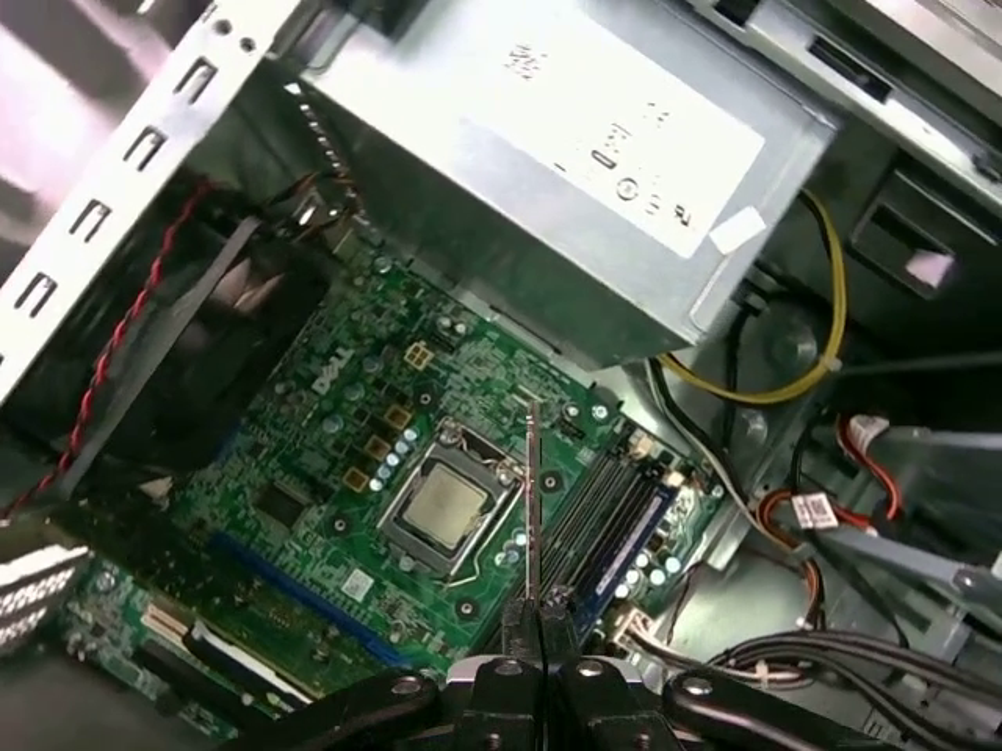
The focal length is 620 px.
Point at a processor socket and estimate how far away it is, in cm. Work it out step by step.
Pixel: (464, 481)
Edge pixels: (416, 559), (490, 443)
Span in the image = √((490 - 416)² + (559 - 443)²) = 138 px
Real span ≈ 6.7 cm
Depth = focal length × real span / span in the image = 620 × 6.7 / 138 = 30.1 cm
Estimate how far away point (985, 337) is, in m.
0.25
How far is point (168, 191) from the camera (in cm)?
16.5
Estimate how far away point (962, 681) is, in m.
0.23
